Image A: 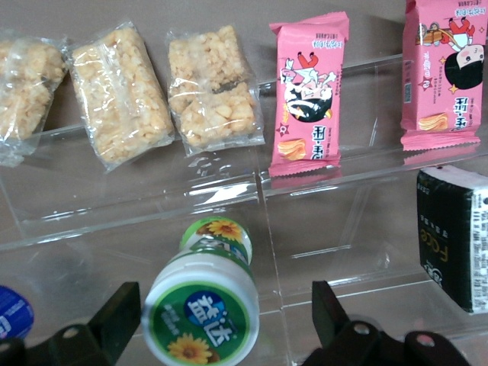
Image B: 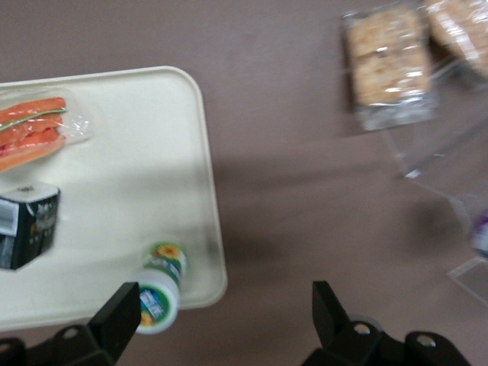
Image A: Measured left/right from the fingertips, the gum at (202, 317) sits 11 millimetres to the left.
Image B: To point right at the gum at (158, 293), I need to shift 69 millimetres to the left and 57 millimetres down.
